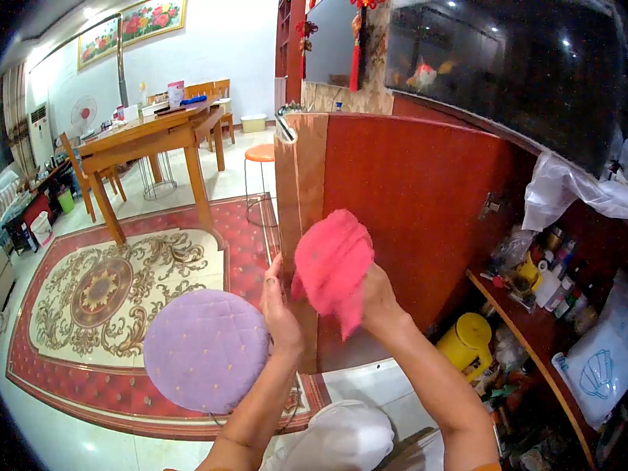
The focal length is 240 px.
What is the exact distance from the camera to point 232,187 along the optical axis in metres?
1.80

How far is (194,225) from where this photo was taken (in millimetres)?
1329

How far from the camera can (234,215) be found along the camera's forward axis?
142.3 centimetres

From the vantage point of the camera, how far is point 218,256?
1.17 metres

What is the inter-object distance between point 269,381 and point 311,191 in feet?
0.88

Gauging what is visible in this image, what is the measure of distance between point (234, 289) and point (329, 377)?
0.57 metres

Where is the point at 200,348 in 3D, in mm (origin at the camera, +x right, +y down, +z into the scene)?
(-221, 215, 388)

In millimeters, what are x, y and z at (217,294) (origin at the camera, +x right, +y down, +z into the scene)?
(-222, 132, 505)

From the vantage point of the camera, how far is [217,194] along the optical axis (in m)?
1.66

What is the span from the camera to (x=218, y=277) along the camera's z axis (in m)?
1.08

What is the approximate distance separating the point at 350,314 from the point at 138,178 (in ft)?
6.55

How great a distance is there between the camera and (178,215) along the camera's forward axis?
1.38 m

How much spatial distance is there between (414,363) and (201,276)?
1.04 metres

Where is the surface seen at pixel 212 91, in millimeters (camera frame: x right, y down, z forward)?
(-1106, -1514, 2064)

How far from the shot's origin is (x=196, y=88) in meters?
1.90

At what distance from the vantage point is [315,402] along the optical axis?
0.65 m
